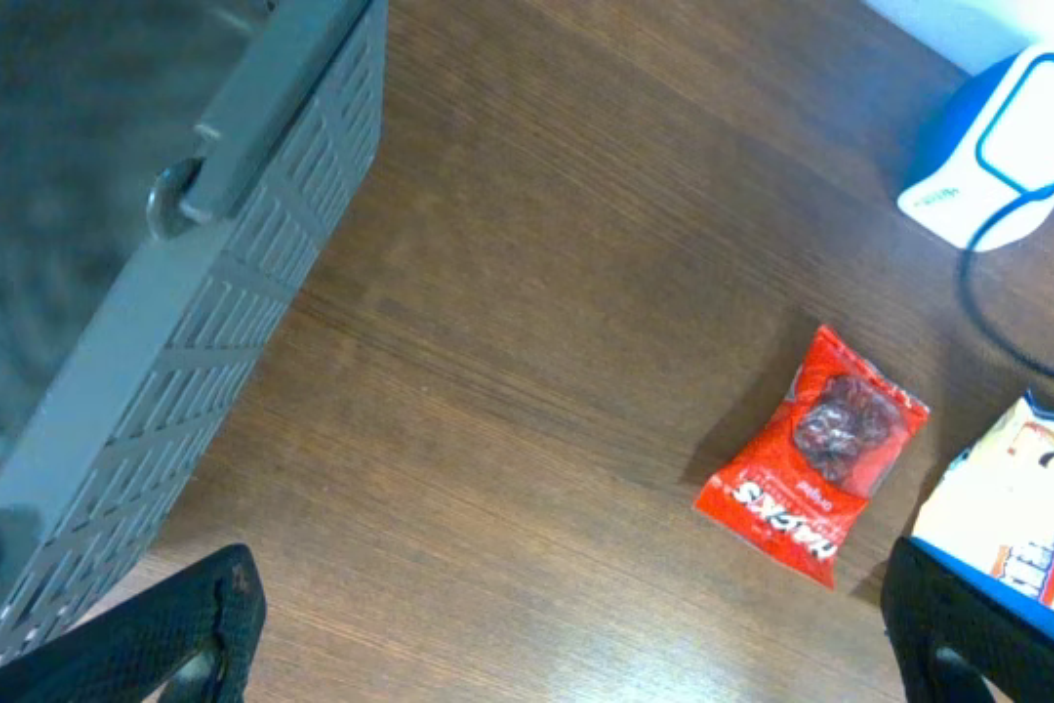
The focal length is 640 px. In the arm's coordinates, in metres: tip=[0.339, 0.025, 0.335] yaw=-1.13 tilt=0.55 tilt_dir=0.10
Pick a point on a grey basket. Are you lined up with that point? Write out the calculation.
Grey basket: pixel (26, 537)
Spot straight below the gripper: (472, 431)
Gap right in the picture ≈ -0.114 m
Gap up in the picture ≈ -0.008 m
Picture right, in the arm's axes = (cos(yaw), sin(yaw)) = (cos(-1.13), sin(-1.13)) = (0.427, -0.904)
Picture up, in the arm's axes = (-sin(yaw), cos(yaw)) = (0.904, 0.427)
Move = gap right · picture right + gap up · picture up = -0.114 · (0.427, -0.904) + (-0.008) · (0.904, 0.427) = (-0.056, 0.100) m
Goal = tip + move = (0.339, 0.025) + (-0.056, 0.100) = (0.283, 0.125) m
Distance to move = √((-0.056)² + 0.100²) = 0.115 m
Lined up (within 0.02 m)? 0.115 ≥ 0.02, so no
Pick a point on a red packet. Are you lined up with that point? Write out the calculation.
Red packet: pixel (795, 487)
Spot straight below the gripper: (472, 431)
Gap right in the picture ≈ 0.225 m
Gap up in the picture ≈ -0.036 m
Picture right, in the arm's axes = (cos(yaw), sin(yaw)) = (cos(-1.13), sin(-1.13)) = (0.427, -0.904)
Picture up, in the arm's axes = (-sin(yaw), cos(yaw)) = (0.904, 0.427)
Move = gap right · picture right + gap up · picture up = 0.225 · (0.427, -0.904) + (-0.036) · (0.904, 0.427) = (0.064, -0.219) m
Goal = tip + move = (0.339, 0.025) + (0.064, -0.219) = (0.403, -0.194) m
Distance to move = √(0.064² + (-0.219)²) = 0.228 m
Lined up (within 0.02 m)? 0.228 ≥ 0.02, so no
